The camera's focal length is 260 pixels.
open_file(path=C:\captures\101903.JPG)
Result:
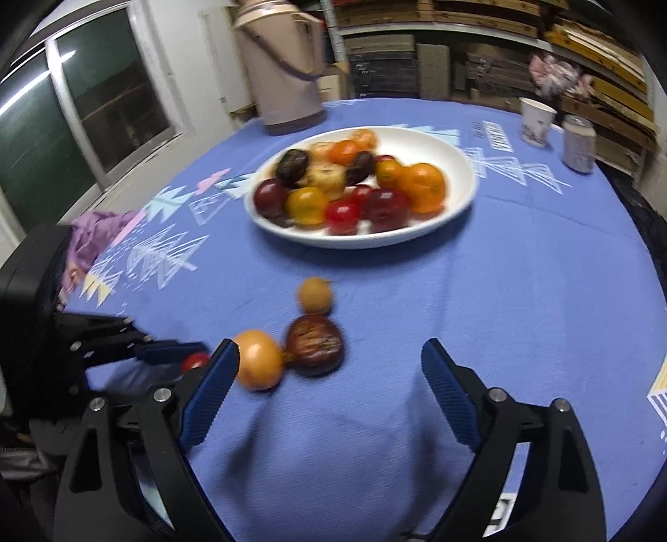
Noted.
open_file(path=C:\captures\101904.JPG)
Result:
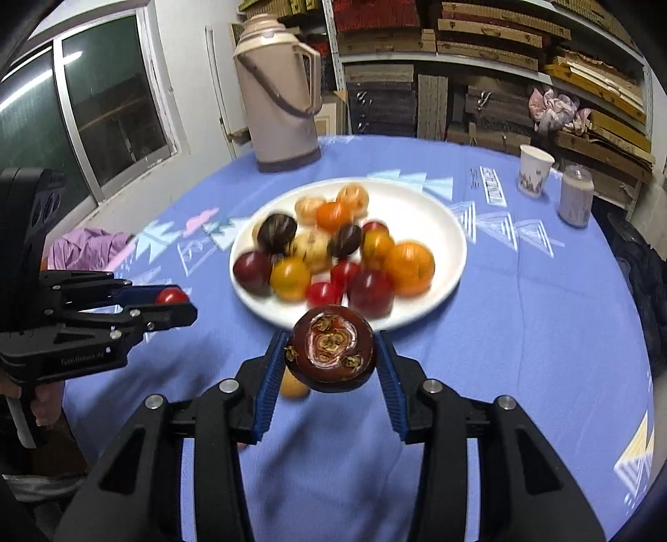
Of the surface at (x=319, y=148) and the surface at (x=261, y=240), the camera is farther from the surface at (x=319, y=148).
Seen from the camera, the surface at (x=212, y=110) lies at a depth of 121.0 centimetres.
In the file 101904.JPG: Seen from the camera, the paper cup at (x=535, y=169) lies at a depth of 31.3 centimetres.
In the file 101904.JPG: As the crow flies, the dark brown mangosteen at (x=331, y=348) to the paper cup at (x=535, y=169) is 46.9 centimetres.
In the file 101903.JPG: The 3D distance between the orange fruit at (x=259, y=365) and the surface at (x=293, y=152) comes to 21.4 centimetres.
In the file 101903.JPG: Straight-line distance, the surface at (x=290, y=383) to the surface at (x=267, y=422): 3.1 centimetres.
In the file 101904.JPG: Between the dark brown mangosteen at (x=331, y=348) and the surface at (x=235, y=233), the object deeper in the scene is the surface at (x=235, y=233).
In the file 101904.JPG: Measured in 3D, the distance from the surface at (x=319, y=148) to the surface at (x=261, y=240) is 40.8 centimetres.
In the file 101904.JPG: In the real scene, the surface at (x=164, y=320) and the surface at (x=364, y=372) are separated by 12.4 centimetres, point to point.
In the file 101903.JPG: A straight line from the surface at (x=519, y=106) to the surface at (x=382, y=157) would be 126.9 centimetres long.
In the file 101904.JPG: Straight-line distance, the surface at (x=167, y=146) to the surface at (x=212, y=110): 34.8 centimetres.
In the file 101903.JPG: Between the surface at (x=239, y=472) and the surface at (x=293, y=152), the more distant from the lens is the surface at (x=293, y=152).
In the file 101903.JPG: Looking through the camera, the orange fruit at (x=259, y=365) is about 14.5 centimetres away.
